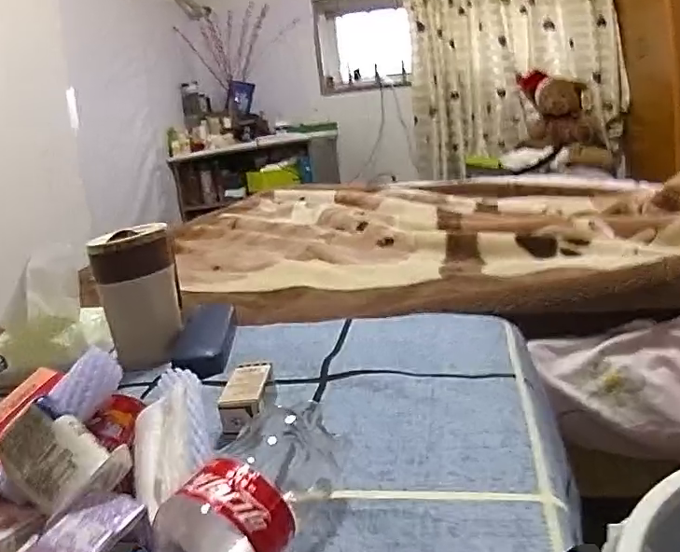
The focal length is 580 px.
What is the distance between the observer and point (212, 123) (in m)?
2.775

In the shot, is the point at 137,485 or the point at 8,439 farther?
the point at 137,485

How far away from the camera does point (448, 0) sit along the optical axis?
2.546 meters

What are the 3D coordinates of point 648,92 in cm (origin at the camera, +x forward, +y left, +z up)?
(209.4, -126.5, 83.8)

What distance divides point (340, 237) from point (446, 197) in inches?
18.91

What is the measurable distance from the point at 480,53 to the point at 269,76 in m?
1.066

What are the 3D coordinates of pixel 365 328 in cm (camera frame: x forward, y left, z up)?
(56.7, -2.5, -5.2)

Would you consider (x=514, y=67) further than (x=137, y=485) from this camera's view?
Yes

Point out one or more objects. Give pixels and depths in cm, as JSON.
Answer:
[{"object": "bottle", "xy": [224, 520], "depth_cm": 23.2}, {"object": "brown blanket", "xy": [552, 250], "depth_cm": 97.1}]

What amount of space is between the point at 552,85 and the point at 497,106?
0.293 metres

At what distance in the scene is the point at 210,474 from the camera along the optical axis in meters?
0.255

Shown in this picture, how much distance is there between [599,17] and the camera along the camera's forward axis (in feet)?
7.714

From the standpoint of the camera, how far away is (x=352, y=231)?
4.118 ft

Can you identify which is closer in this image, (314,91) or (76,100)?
(76,100)

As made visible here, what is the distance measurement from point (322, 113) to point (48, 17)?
147.4cm

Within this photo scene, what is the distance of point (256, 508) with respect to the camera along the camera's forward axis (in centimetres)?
24.3

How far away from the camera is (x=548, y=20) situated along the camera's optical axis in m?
2.483

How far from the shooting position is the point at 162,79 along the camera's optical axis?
102.98 inches
